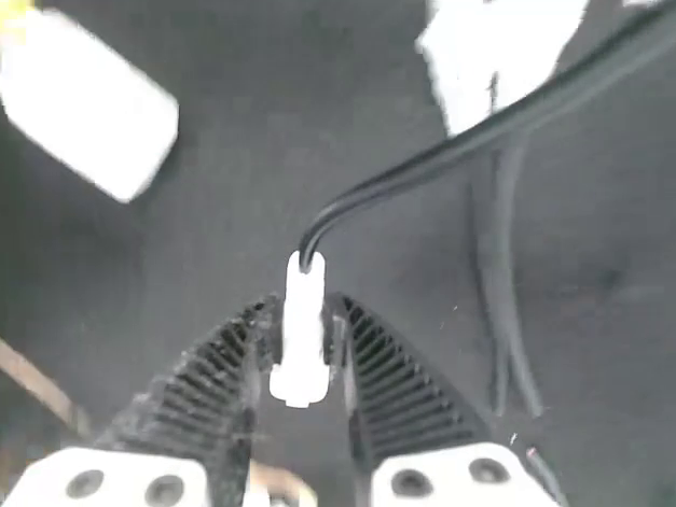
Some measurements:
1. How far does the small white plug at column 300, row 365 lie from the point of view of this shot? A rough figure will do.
12 cm
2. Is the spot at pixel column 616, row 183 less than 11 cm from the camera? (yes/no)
no
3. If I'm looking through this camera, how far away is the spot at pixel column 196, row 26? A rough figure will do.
16 cm
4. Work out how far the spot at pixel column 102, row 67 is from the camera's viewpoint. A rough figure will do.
16 cm
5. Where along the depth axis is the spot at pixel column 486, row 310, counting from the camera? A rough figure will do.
20 cm
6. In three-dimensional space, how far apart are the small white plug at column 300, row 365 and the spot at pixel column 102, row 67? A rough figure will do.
12 cm
